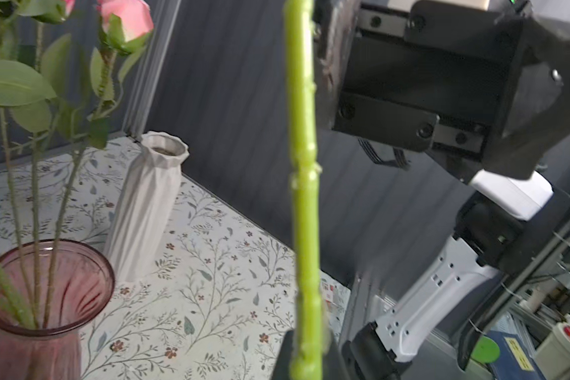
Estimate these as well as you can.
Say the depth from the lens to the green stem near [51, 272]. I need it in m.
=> About 0.320 meters
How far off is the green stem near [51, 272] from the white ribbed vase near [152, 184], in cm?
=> About 19.5 centimeters
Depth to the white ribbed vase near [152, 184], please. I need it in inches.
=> About 19.8 inches
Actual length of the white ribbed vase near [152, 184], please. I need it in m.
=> About 0.248 meters
